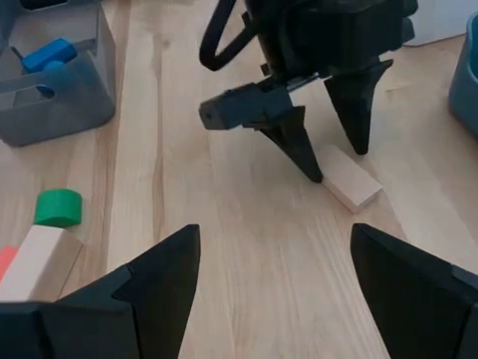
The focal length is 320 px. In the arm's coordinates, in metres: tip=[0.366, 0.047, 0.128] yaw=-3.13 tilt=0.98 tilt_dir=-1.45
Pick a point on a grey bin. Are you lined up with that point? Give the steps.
Grey bin: pixel (39, 106)
Going straight down, the gripper lands at: (289, 322)
Gap right in the picture ~ -0.220 m
Gap up in the picture ~ 0.183 m
Picture right, in the arm's axes = (cos(yaw), sin(yaw)) = (cos(-3.13), sin(-3.13)) = (-1.000, -0.012)
Picture up, in the arm's axes = (-sin(yaw), cos(yaw)) = (0.012, -1.000)
Move = gap right * picture right + gap up * picture up = -0.220 * (-1.000, -0.012) + 0.183 * (0.012, -1.000) = (0.222, -0.180) m
Target = tip + move = (0.366, 0.047) + (0.222, -0.180) = (0.588, -0.133) m
Length of the move = sqrt(0.222**2 + (-0.180)**2) = 0.286 m
Lined up (within 0.02 m)? 0.286 >= 0.02, so no
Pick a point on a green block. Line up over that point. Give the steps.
Green block: pixel (59, 200)
Going straight down, the gripper lands at: (289, 322)
Gap right in the picture ~ -0.187 m
Gap up in the picture ~ 0.094 m
Picture right, in the arm's axes = (cos(yaw), sin(yaw)) = (cos(-3.13), sin(-3.13)) = (-1.000, -0.012)
Picture up, in the arm's axes = (-sin(yaw), cos(yaw)) = (0.012, -1.000)
Move = gap right * picture right + gap up * picture up = -0.187 * (-1.000, -0.012) + 0.094 * (0.012, -1.000) = (0.188, -0.092) m
Target = tip + move = (0.366, 0.047) + (0.188, -0.092) = (0.554, -0.045) m
Length of the move = sqrt(0.188**2 + (-0.092)**2) = 0.209 m
Lined up to begin with (within 0.02 m)? 0.209 >= 0.02, so no
